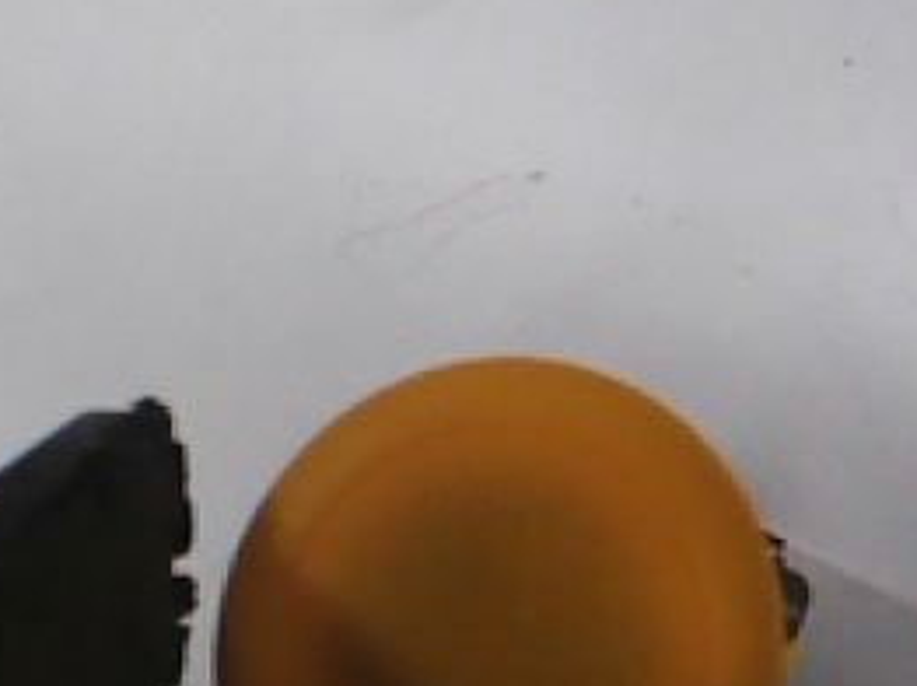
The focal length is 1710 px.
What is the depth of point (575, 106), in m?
0.203
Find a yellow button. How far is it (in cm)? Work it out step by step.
Pixel: (502, 642)
Edges: (218, 656), (785, 656)
Span in the image = 785 - 218 = 567 px
Real span ≈ 3.8 cm
Depth = focal length · real span / span in the image = 1710 · 3.8 / 567 = 11.5 cm
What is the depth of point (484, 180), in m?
0.201
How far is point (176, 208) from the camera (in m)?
0.200
